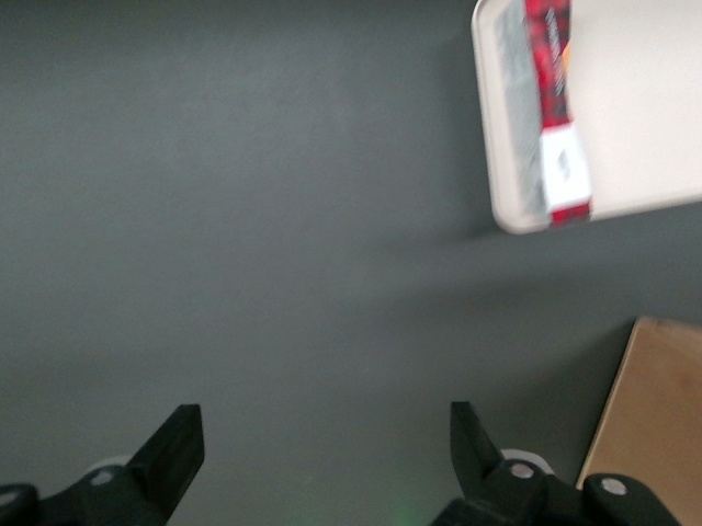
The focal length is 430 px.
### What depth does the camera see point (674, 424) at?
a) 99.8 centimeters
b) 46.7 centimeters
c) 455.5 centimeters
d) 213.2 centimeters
b

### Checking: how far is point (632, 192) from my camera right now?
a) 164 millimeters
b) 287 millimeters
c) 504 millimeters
c

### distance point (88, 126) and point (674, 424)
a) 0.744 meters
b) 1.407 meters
a

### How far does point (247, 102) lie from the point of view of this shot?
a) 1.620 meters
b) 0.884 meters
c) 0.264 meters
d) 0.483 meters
d

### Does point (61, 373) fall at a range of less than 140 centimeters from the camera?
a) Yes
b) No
a

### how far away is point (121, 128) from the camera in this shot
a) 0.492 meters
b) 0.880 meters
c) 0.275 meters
a

